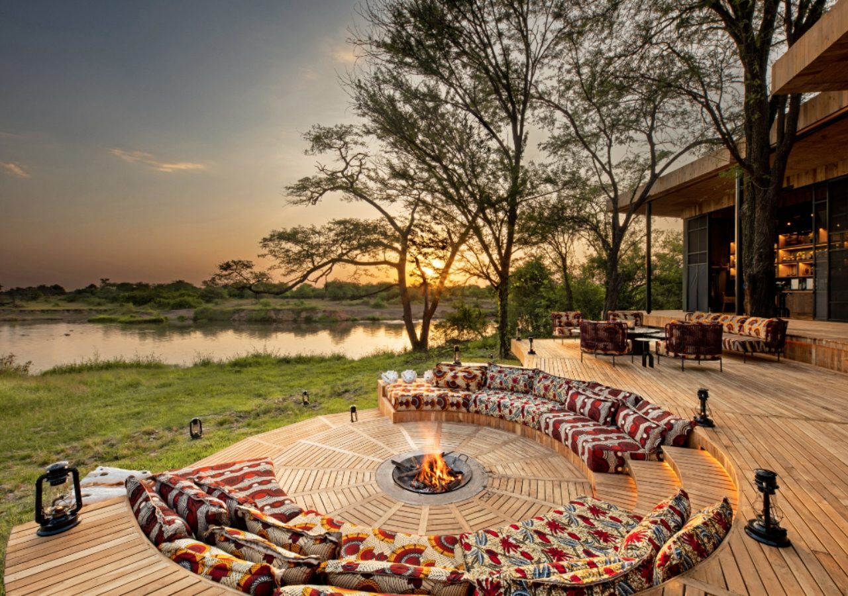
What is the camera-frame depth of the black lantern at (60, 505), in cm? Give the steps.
Edges: (57, 461), (57, 534)
Real size across the line of sight ≈ 38.1 cm
Size in pixels = 534 - 461 = 73 px
Focal length ≈ 360 px
Distance from the camera = focal length · real size / size in pixels = 360 · 38.1 / 73 = 187.9 cm
